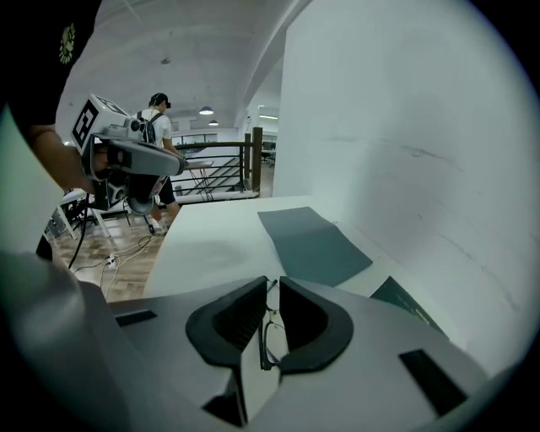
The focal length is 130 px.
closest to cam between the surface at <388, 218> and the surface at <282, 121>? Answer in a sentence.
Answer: The surface at <388, 218> is closer.
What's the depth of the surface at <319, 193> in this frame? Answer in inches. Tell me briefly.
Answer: 23.3 inches.
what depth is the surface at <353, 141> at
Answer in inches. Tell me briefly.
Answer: About 14.4 inches.
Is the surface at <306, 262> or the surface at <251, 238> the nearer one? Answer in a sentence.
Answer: I'd say the surface at <306, 262>.
